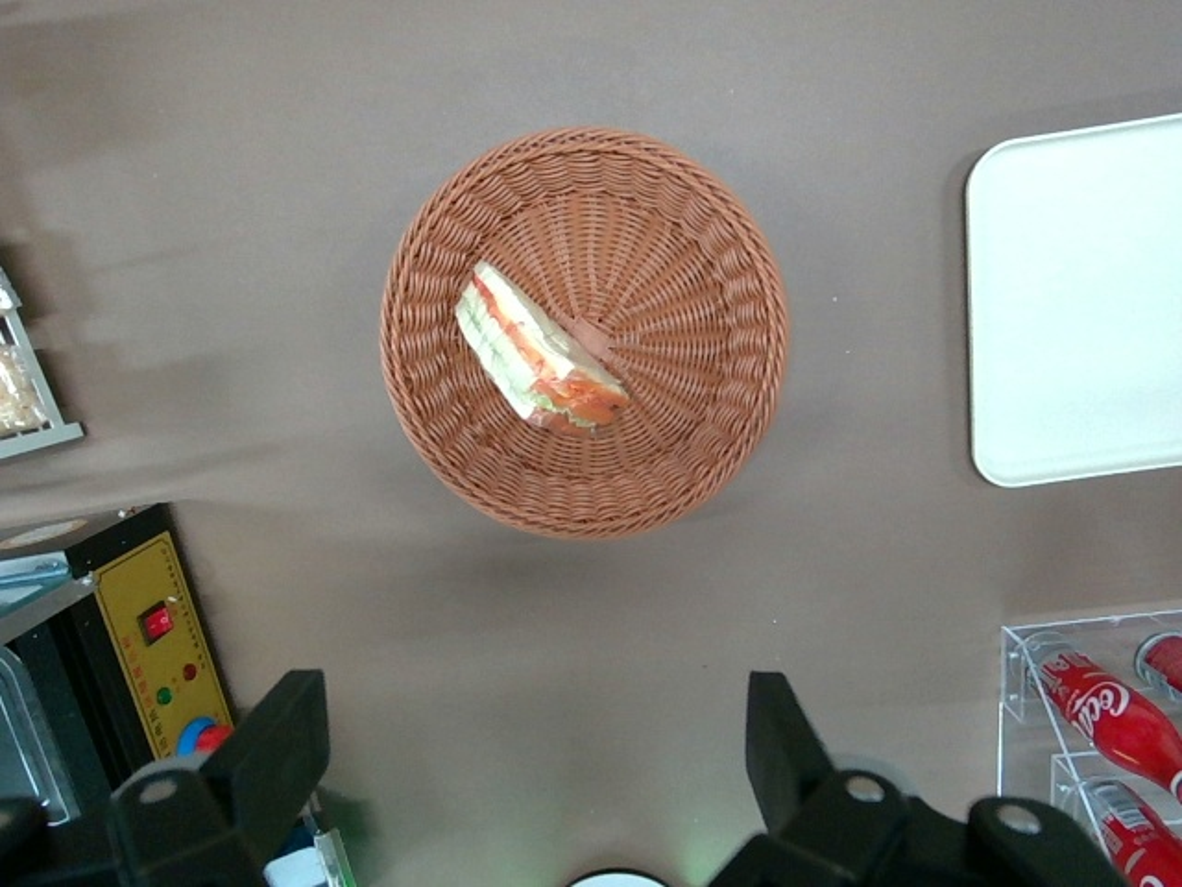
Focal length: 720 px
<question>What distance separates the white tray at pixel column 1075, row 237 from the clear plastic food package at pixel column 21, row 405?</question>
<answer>Approx. 83.0cm.</answer>
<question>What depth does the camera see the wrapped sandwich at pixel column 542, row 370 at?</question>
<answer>Approx. 45.2cm.</answer>
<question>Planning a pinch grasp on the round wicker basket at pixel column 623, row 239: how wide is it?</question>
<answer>Approx. 28.9cm.</answer>
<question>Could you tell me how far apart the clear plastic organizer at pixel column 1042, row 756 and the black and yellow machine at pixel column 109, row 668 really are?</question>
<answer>Approx. 77.3cm.</answer>
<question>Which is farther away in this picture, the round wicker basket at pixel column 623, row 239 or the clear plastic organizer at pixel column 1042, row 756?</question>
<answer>The clear plastic organizer.</answer>
